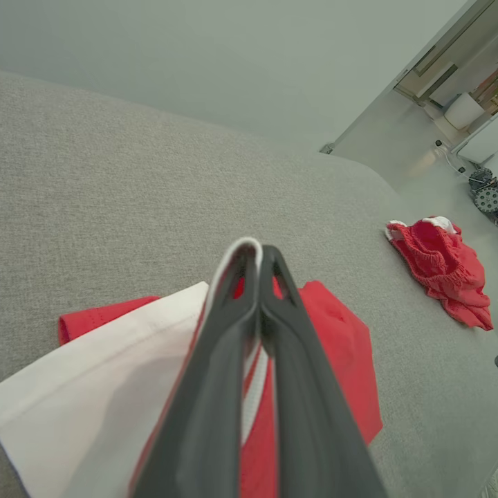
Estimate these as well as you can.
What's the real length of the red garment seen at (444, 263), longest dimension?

approx. 177 millimeters

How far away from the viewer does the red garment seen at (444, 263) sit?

approx. 404 millimeters

